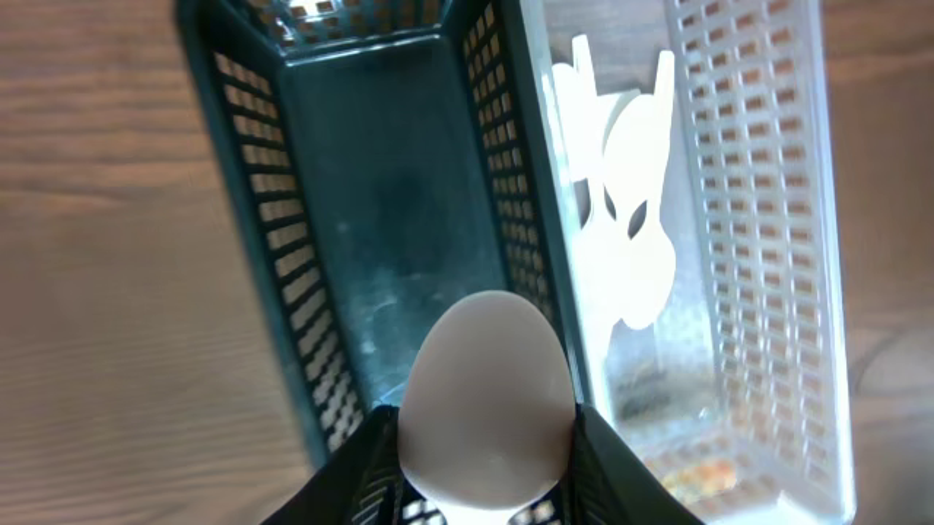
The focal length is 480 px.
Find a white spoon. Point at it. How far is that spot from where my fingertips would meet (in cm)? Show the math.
Where the fingertips would meet: pixel (465, 430), depth ≈ 9.5 cm
White spoon: pixel (488, 401), depth ≈ 8.4 cm
Ahead = object depth − fingertip depth = 8.4 − 9.5 = -1.1 cm
Right of the fingertips ≈ 0.4 cm
Down from the fingertips ≈ -0.9 cm
Total distance = √(ahead² + right² + down²) = √((-1.1)² + 0.4² + (-0.9)²) = 1.5 cm
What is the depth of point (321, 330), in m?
0.240
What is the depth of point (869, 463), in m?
0.361
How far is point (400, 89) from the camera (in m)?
0.265
